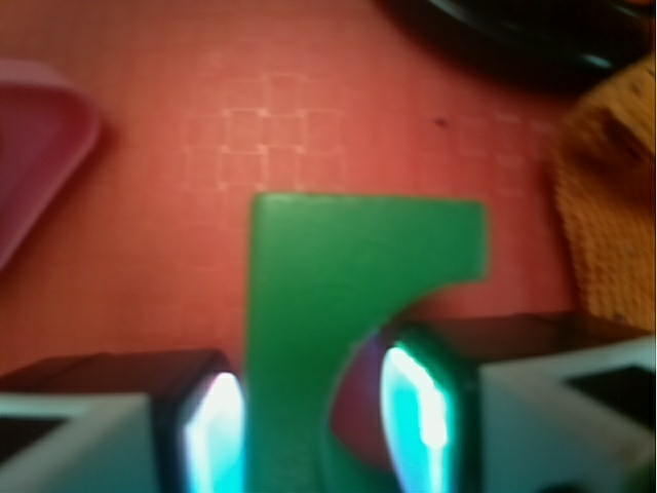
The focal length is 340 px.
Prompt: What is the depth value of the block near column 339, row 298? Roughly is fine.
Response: 67 mm

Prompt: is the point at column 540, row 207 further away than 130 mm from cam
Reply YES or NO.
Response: NO

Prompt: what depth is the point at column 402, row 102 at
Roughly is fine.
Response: 71 mm

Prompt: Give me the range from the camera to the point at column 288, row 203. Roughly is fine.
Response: 69 mm

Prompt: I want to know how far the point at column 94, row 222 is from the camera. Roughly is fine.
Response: 72 mm

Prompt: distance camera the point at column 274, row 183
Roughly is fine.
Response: 71 mm

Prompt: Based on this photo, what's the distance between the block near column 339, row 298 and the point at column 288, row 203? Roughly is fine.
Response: 22 mm

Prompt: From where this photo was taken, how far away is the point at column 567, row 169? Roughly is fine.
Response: 62 mm

